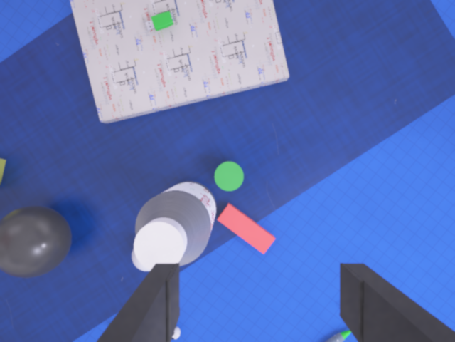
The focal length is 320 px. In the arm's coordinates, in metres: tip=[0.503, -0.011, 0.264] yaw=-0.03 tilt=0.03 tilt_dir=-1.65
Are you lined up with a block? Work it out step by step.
Block: at (246, 228)
Where the gripper would land: (241, 203)
Error right in the image ~ 0.004 m
Error up in the image ~ -0.024 m
Image right, in the arm's axes = (cos(yaw), sin(yaw)) = (cos(-0.03), sin(-0.03)) = (1.000, -0.030)
Image up, in the arm's axes = (-sin(yaw), cos(yaw)) = (0.030, 1.000)
Move = error right * image right + error up * image up = 0.004 * (1.000, -0.030) + (-0.024) * (0.030, 1.000) = (0.003, -0.024) m
New position = tip + move = (0.503, -0.011) + (0.003, -0.024) = (0.506, -0.035) m
Distance to move = sqrt(0.003**2 + (-0.024)**2) = 0.024 m
Lined up (within 0.02 m)? 0.024 >= 0.02, so no
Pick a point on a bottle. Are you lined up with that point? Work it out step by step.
Bottle: at (175, 225)
Where the gripper would land: (241, 203)
Error right in the image ~ -0.045 m
Error up in the image ~ 0.008 m, ignoring height (the point only appears below the landing spot because of the viewpoint)
Image right, in the arm's axes = (cos(yaw), sin(yaw)) = (cos(-0.03), sin(-0.03)) = (1.000, -0.030)
Image up, in the arm's axes = (-sin(yaw), cos(yaw)) = (0.030, 1.000)
Move = error right * image right + error up * image up = -0.045 * (1.000, -0.030) + 0.008 * (0.030, 1.000) = (-0.045, 0.009) m
New position = tip + move = (0.503, -0.011) + (-0.045, 0.009) = (0.458, -0.002) m
Distance to move = sqrt((-0.045)**2 + 0.009**2) = 0.046 m
Lined up (within 0.02 m)? 0.046 >= 0.02, so no
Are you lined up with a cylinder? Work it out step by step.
Cylinder: at (229, 176)
Where the gripper would land: (241, 203)
Error right in the image ~ -0.013 m
Error up in the image ~ 0.031 m
Image right, in the arm's axes = (cos(yaw), sin(yaw)) = (cos(-0.03), sin(-0.03)) = (1.000, -0.030)
Image up, in the arm's axes = (-sin(yaw), cos(yaw)) = (0.030, 1.000)
Move = error right * image right + error up * image up = -0.013 * (1.000, -0.030) + 0.031 * (0.030, 1.000) = (-0.012, 0.031) m
New position = tip + move = (0.503, -0.011) + (-0.012, 0.031) = (0.491, 0.020) m
Distance to move = sqrt((-0.012)**2 + 0.031**2) = 0.033 m
Lined up (within 0.02 m)? 0.033 >= 0.02, so no
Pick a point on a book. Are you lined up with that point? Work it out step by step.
Book: at (176, 53)
Where the gripper would land: (241, 203)
Error right in the image ~ -0.064 m
Error up in the image ~ 0.149 m
Image right, in the arm's axes = (cos(yaw), sin(yaw)) = (cos(-0.03), sin(-0.03)) = (1.000, -0.030)
Image up, in the arm's axes = (-sin(yaw), cos(yaw)) = (0.030, 1.000)
Move = error right * image right + error up * image up = -0.064 * (1.000, -0.030) + 0.149 * (0.030, 1.000) = (-0.060, 0.151) m
New position = tip + move = (0.503, -0.011) + (-0.060, 0.151) = (0.443, 0.140) m
Distance to move = sqrt((-0.060)**2 + 0.151**2) = 0.162 m
Lined up (within 0.02 m)? 0.162 >= 0.02, so no
